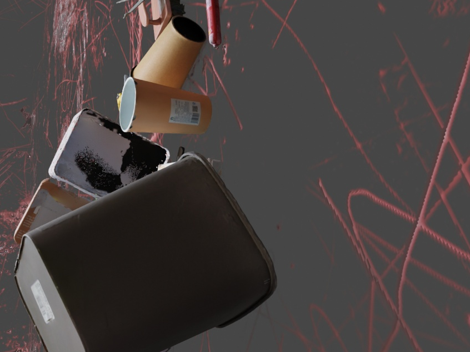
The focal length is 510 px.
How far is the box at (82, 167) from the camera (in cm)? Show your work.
Edges: (14, 234), (169, 151)
Physical size ≈ 30.7 cm
Apparent size = √((169 - 14)² + (234 - 151)²) = 176 px
Distance from the camera = focal length · physical size / apparent size = 510 · 30.7 / 176 = 89.0 cm
